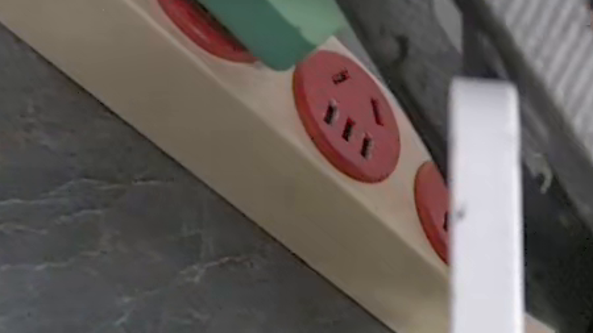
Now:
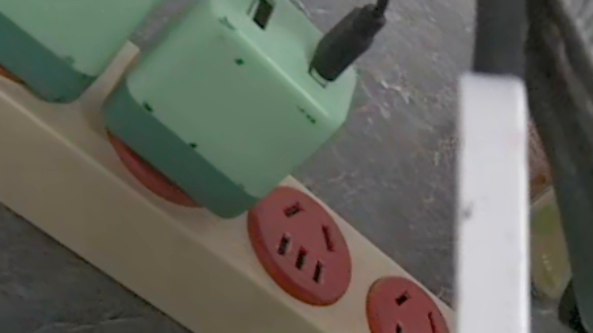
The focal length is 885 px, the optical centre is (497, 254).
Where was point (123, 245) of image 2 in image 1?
[158, 99]
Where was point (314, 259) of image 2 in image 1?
[362, 133]
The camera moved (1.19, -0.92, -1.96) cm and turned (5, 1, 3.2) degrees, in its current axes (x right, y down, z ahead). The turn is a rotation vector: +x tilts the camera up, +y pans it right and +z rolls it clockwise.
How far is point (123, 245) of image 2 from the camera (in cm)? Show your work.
Match in image 1: (158, 99)
Lens distortion: small, but non-square pixels can throw off triangulation
Estimated depth ≈ 22.8 cm
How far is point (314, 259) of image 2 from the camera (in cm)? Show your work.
Match in image 1: (362, 133)
Lens distortion: small, but non-square pixels can throw off triangulation
Estimated depth ≈ 25.7 cm
